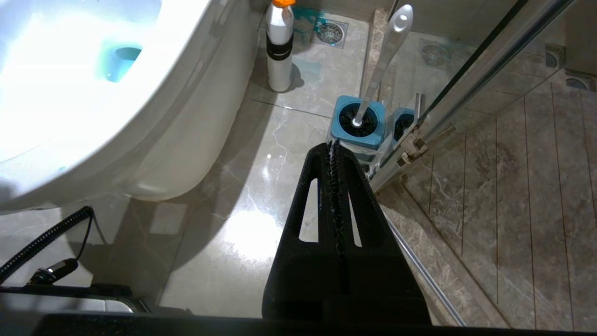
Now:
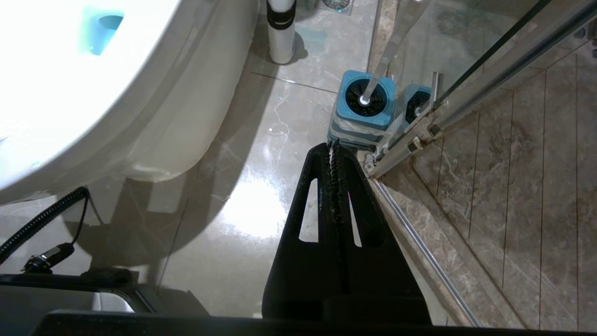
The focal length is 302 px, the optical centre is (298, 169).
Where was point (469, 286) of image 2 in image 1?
[465, 301]
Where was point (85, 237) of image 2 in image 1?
[87, 256]
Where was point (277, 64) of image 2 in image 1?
[275, 92]
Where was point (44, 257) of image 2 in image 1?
[49, 271]
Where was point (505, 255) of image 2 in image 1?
[498, 271]
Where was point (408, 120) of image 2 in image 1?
[397, 138]
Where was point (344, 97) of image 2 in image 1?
[338, 120]
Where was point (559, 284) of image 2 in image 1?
[553, 299]
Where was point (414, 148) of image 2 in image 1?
[403, 163]
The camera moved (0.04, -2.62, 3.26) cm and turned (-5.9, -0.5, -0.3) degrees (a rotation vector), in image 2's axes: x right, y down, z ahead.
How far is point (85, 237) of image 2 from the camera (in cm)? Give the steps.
Same point in image 1: (87, 256)
Lens distortion: small
Corrected for the turn = (87, 256) rotated by (5.9, 0.5, 0.3) degrees = (95, 222)
Shift in y = 222 - 237 = -15 px
Pixels from centre = 222 - 169 = 53 px
Depth = (focal length * move down - pixels from centre * move ahead) / shift = (302 * (-2.62) - 53 * 3.26) / (-15) = (-791.24 - 172.78) / (-15) = -964.02 / (-15) = 64.3 cm
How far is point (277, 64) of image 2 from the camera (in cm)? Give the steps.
Same point in image 1: (275, 92)
Lens distortion: small
Corrected for the turn = (275, 92) rotated by (5.9, 0.5, 0.3) degrees = (277, 58)
Shift in y = 58 - 64 = -6 px, too small to triangulate
Depth by eye ~ 75.1 cm
